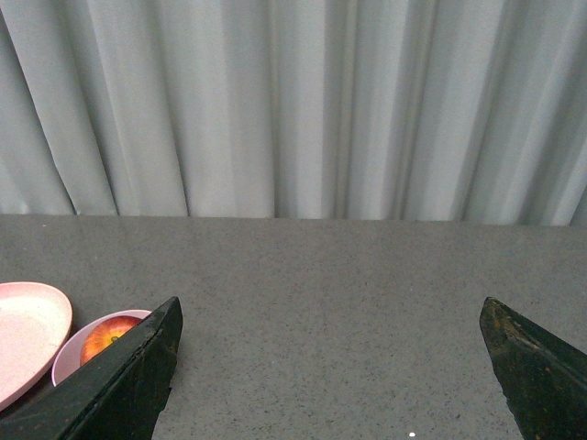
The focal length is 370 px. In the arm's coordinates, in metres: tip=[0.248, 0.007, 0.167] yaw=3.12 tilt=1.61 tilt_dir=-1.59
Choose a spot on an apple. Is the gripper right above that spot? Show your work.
Apple: pixel (111, 329)
Spot straight below the gripper: below the image
Gap right in the image ≈ -0.211 m
Gap up in the image ≈ 0.213 m
Image right, in the arm's axes = (cos(yaw), sin(yaw)) = (cos(3.12), sin(3.12)) = (-1.000, 0.022)
Image up, in the arm's axes = (-sin(yaw), cos(yaw)) = (-0.022, -1.000)
Move = gap right × image right + gap up × image up = -0.211 × (-1.000, 0.022) + 0.213 × (-0.022, -1.000) = (0.206, -0.218) m
Goal = tip + move = (0.248, 0.007) + (0.206, -0.218) = (0.454, -0.211) m
Distance to move = √(0.206² + (-0.218)²) = 0.300 m
Lined up (within 0.02 m)? 0.300 ≥ 0.02, so no
